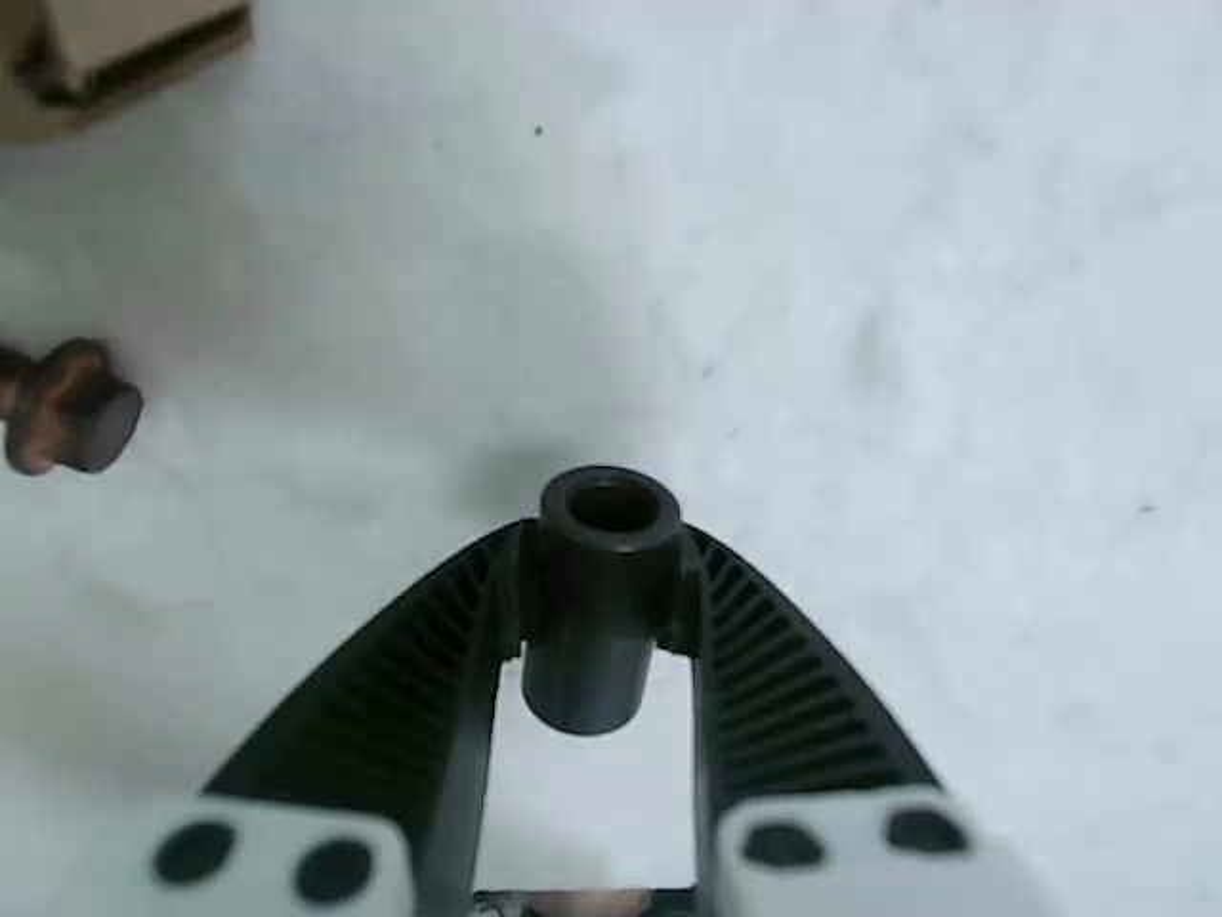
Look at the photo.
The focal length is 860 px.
Would you mind estimating how wide the black sleeve is (mm)? Roughly is fine.
I'd say 25 millimetres.
how long is the thing, the black sleeve
Report lengths in mm. Roughly is fine.
around 41 millimetres
